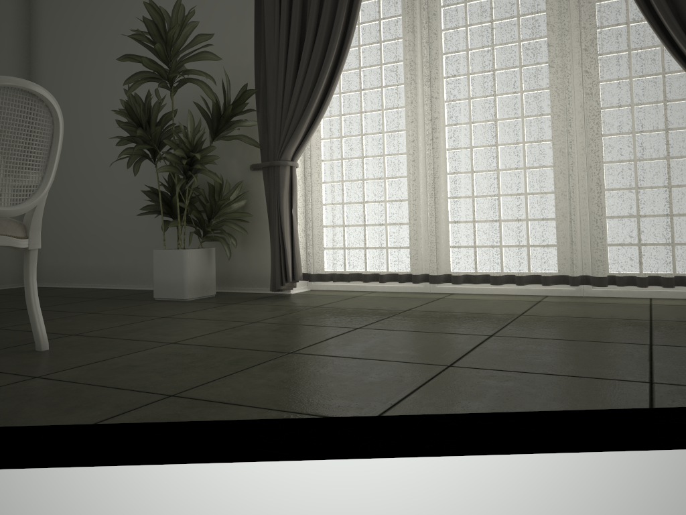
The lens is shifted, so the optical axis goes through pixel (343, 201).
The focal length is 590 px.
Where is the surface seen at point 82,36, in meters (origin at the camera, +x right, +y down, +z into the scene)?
(-2.44, -1.54, 5.52)

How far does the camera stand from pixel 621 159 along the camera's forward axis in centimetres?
331

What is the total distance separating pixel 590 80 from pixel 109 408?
9.84ft

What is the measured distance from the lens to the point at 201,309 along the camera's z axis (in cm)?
358

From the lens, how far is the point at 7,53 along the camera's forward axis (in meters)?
5.67

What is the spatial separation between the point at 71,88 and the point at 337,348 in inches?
176

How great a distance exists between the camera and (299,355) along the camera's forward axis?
2160 mm

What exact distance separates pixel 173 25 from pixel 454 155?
2086 mm

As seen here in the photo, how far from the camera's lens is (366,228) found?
157 inches

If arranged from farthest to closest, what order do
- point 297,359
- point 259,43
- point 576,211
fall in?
point 259,43
point 576,211
point 297,359

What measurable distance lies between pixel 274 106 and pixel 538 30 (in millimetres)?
1816

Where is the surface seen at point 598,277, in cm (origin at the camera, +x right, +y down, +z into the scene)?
(143, 43, 332)

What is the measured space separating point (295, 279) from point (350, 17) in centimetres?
181

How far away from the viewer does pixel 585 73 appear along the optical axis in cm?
341

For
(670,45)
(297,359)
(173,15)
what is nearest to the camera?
(297,359)

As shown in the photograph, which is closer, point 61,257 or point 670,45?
point 670,45

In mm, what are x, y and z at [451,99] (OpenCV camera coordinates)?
(688, -648, 3762)

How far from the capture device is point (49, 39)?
226 inches

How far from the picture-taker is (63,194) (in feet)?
18.3

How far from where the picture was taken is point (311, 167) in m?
4.23

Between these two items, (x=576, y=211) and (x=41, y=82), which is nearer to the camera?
(x=576, y=211)

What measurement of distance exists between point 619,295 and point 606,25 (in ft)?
5.46

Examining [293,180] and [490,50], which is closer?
[490,50]
